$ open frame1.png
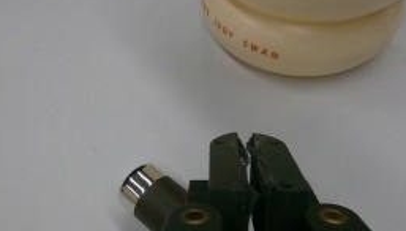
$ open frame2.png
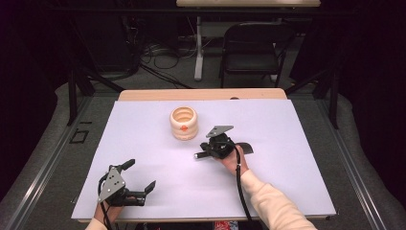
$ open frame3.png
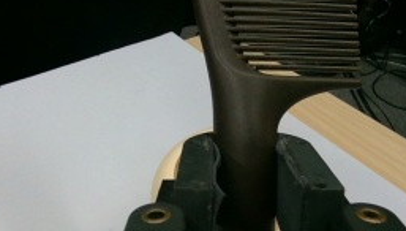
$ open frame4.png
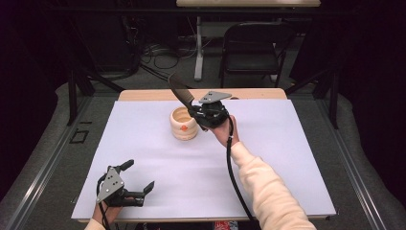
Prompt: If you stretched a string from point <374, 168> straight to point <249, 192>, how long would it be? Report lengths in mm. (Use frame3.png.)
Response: 309

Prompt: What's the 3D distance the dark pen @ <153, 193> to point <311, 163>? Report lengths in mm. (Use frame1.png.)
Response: 68

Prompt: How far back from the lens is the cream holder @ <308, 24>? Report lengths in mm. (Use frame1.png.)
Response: 143

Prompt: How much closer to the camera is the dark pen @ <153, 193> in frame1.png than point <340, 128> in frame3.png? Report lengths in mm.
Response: 280

